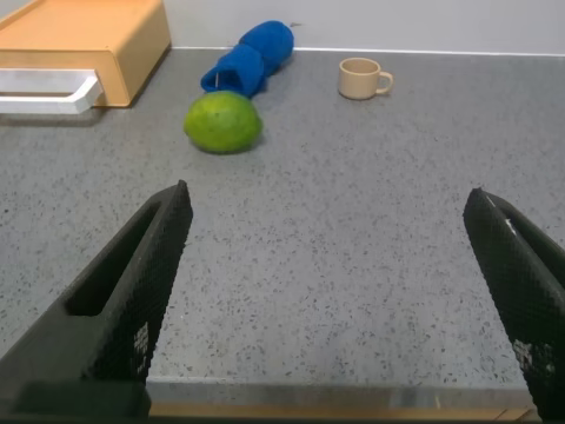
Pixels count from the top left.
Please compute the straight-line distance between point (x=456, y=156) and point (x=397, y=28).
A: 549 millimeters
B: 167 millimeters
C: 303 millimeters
C
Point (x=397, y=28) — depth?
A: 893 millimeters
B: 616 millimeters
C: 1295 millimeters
B
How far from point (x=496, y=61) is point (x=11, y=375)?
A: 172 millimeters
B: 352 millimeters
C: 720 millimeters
C
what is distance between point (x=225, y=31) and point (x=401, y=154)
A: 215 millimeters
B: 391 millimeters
B
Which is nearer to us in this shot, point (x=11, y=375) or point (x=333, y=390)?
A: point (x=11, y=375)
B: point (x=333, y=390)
A
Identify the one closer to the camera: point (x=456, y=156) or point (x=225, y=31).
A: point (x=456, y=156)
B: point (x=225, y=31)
A
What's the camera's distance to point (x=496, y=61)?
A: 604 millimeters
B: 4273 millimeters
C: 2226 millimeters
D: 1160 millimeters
A
